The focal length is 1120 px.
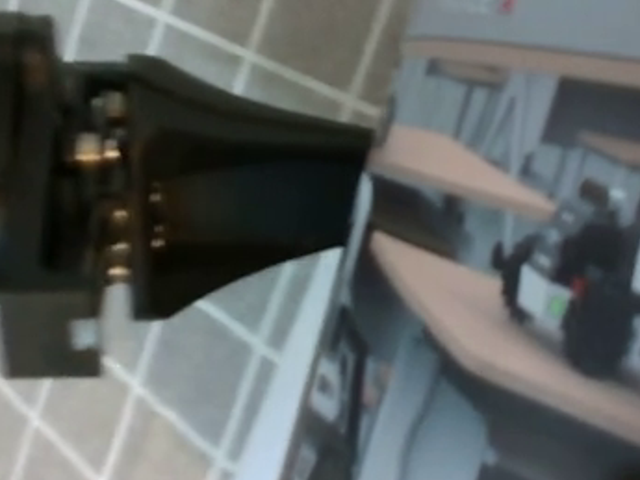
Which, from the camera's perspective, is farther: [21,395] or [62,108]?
[21,395]

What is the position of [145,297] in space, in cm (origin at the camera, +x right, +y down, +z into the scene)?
(-3.7, 1.2, 23.7)

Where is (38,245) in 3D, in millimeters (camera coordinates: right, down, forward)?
(-55, 1, 219)

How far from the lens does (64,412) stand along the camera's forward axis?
39.5 centimetres

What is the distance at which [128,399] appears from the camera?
37.2 cm

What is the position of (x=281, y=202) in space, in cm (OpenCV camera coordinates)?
(-0.8, -0.8, 24.0)

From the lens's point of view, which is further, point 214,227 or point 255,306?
point 255,306

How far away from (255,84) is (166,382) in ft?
0.331

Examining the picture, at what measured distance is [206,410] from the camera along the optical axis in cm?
34.8

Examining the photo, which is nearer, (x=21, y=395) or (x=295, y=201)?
(x=295, y=201)

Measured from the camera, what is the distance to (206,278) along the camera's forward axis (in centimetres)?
24.1

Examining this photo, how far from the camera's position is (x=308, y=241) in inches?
9.60

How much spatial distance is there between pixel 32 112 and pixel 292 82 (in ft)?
0.382

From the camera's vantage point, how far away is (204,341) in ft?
1.148

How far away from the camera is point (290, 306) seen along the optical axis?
32.5 cm

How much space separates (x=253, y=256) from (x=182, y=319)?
0.121 meters

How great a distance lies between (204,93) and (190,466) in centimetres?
15.0

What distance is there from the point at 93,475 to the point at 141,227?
17.6cm

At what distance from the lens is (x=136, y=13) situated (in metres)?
0.375

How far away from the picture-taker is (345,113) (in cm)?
31.1
